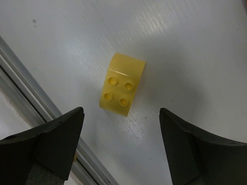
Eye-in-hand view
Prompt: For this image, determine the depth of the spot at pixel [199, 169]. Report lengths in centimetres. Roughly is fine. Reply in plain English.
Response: The distance between the lens and the spot at pixel [199, 169] is 7 cm.

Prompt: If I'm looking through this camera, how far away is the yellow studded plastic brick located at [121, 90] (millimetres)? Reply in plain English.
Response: The yellow studded plastic brick located at [121, 90] appears at a camera distance of 142 mm.

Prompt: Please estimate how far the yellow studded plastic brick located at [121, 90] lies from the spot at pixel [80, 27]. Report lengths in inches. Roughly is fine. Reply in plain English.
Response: Measured point to point, the yellow studded plastic brick located at [121, 90] and the spot at pixel [80, 27] are 3 in apart.

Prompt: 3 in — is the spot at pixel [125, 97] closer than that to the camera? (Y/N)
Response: N

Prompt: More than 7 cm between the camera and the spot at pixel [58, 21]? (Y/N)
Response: Y

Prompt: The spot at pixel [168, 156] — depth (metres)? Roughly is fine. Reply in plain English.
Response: From where the picture was taken, the spot at pixel [168, 156] is about 0.12 m away.

